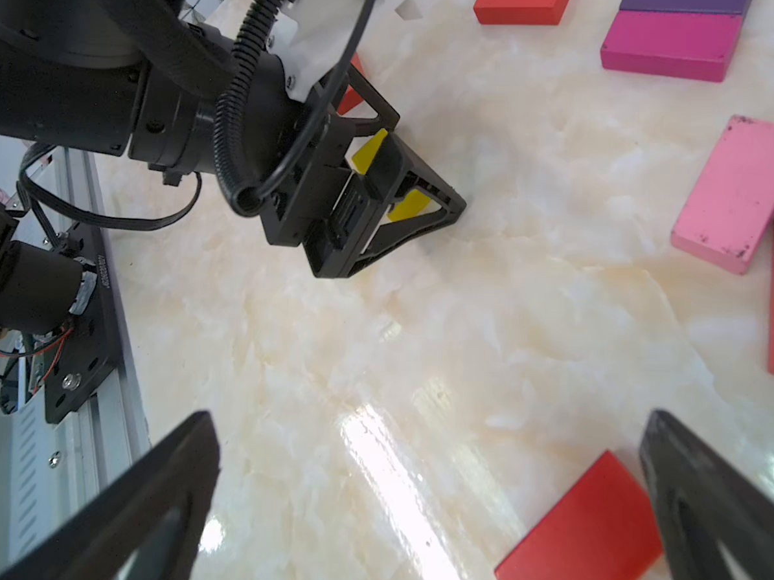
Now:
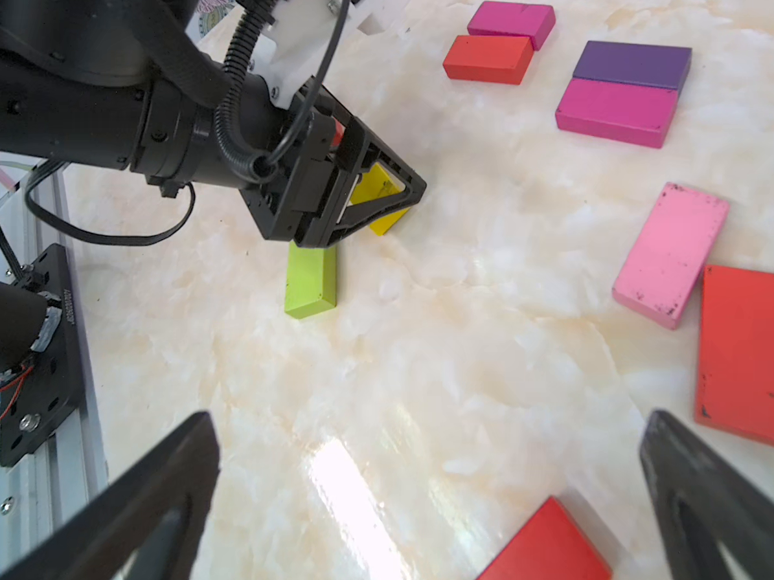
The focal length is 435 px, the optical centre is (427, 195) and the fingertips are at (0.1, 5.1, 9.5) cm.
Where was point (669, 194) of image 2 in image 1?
[736, 128]
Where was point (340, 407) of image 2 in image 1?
[376, 362]
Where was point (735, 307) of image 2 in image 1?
out of view
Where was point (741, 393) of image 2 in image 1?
out of view
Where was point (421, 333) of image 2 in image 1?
[458, 286]
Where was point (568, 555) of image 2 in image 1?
[625, 511]
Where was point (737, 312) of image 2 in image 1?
out of view
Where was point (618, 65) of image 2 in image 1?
out of view
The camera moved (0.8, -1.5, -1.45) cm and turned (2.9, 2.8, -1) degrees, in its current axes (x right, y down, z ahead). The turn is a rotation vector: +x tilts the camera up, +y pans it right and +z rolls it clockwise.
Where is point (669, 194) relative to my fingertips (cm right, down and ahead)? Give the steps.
In image 1: (736, 128)
Lens distortion: small, but non-square pixels can throw off triangulation
Estimated depth ≈ 21.5 cm
Right of the camera = (x - centre x) · depth / focal length = (669 - 427) · 21.5 / 435 = 12.0 cm
Down from the camera = (y - centre y) · depth / focal length = (194 - 195) · 21.5 / 435 = 0.0 cm
Offset = (right, down, depth) - fingertips = (12.0, 0.0, 21.5) - (0.1, 5.1, 9.5) = (11.9, -5.1, 12.0) cm
If I closed now, would that point be between the fingertips? no
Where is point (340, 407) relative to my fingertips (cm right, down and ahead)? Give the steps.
In image 1: (376, 362)
Lens distortion: small, but non-square pixels can throw off triangulation
Estimated depth ≈ 24.5 cm
Right of the camera ≈ -4.9 cm
Down from the camera ≈ 11.2 cm
Offset = (right, down, depth) - fingertips = (-4.9, 11.2, 24.5) - (0.1, 5.1, 9.5) = (-5.0, 6.1, 15.0) cm
If I closed now, would that point be between the fingertips? no
